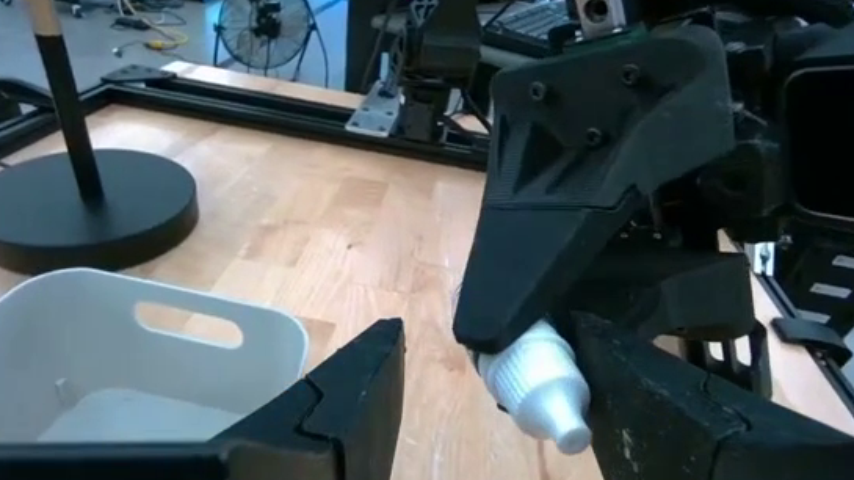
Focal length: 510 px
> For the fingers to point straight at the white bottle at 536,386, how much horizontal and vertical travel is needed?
Right 0.9 centimeters, down 0.2 centimeters.
